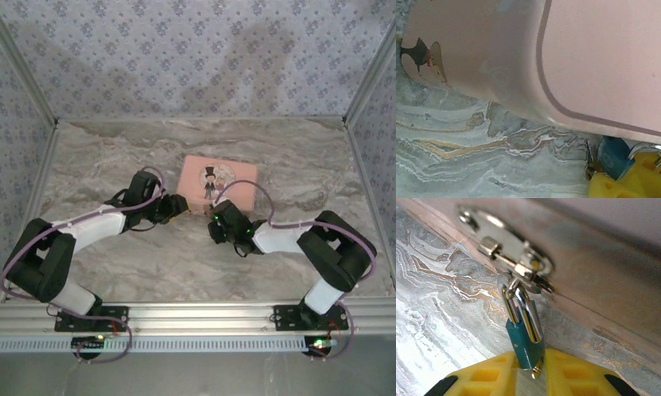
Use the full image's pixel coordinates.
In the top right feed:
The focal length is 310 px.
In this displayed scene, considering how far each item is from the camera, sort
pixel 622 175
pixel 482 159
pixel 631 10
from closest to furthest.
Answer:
1. pixel 631 10
2. pixel 482 159
3. pixel 622 175

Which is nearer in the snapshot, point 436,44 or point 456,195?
point 436,44

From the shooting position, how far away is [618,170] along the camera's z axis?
188mm

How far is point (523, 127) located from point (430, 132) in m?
0.05

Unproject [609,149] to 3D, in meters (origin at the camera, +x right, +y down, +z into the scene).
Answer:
(0.050, 0.031, 0.190)

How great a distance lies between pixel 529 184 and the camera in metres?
0.18

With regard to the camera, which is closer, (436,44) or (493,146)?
(436,44)

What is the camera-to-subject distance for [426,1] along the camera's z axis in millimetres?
115

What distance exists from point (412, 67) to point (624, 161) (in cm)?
12.8

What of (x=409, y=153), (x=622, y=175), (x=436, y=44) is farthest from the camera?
(x=622, y=175)

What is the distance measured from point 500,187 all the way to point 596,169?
0.07m

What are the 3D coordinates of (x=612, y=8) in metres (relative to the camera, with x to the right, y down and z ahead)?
(0.020, -0.022, 0.075)

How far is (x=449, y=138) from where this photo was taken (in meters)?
0.15

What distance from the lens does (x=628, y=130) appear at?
0.08 meters

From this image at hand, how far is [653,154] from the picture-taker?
20.2 cm

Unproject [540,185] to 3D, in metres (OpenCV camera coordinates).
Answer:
(0.007, 0.050, 0.183)

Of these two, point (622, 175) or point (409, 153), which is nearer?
point (409, 153)

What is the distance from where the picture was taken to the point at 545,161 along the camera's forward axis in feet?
0.60

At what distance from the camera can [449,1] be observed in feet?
0.32

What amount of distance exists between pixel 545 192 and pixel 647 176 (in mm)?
66

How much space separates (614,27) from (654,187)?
14.6 centimetres

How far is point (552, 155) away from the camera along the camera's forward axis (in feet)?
0.61
